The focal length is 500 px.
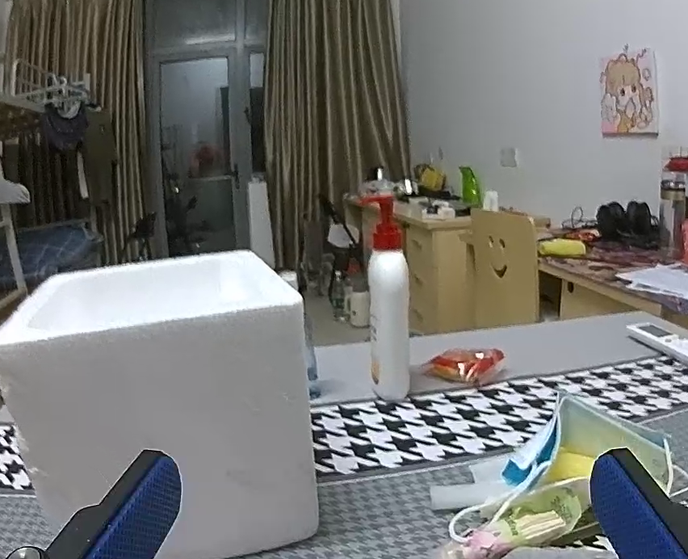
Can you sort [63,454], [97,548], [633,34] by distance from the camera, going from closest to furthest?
[97,548] < [63,454] < [633,34]

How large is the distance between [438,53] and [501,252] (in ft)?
7.55

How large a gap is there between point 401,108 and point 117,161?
228.2 centimetres

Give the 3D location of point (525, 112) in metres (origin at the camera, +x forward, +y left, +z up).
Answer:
(2.148, -0.839, 0.798)

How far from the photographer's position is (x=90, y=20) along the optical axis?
10.578 feet

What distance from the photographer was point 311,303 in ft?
11.50

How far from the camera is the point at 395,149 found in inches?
153.15

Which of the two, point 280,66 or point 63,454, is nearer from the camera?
point 63,454

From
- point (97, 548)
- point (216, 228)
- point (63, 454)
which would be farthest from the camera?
point (216, 228)

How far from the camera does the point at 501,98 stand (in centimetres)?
234.9

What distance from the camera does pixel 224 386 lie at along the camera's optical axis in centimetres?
24.9

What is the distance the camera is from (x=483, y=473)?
0.34m

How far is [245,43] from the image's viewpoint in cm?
370.9

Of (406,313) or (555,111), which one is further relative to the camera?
(555,111)

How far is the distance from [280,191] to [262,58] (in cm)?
114.3

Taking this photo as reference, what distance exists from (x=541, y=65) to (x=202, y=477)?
2214mm

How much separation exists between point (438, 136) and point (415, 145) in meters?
0.50

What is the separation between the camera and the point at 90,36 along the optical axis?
3252 mm

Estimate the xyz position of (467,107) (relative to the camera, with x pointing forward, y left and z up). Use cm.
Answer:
(275.2, -70.9, 102.4)

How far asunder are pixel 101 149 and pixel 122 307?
3.47 meters

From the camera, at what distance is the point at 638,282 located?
0.89m

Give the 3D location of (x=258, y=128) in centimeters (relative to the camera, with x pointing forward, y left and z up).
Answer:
(387.3, 69.9, 121.9)

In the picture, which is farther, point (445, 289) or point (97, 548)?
point (445, 289)
